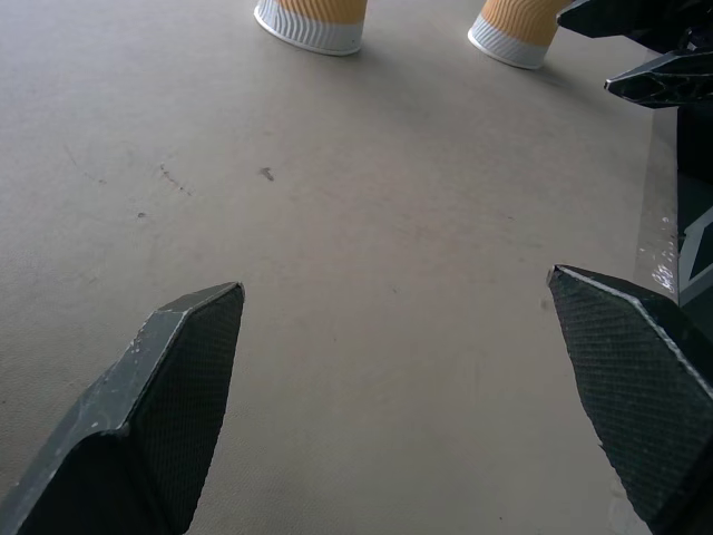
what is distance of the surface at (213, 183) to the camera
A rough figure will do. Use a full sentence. The z-distance from the camera to the surface at (213, 183) is 16 cm.
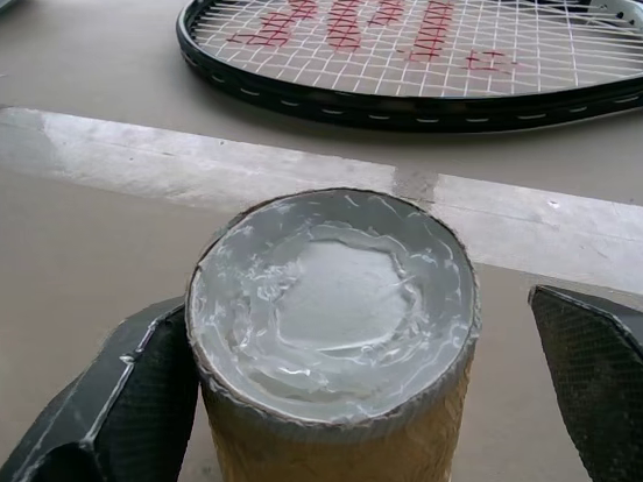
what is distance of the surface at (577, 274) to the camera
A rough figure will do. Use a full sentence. The z-distance from the camera to the surface at (577, 274) is 16 cm.
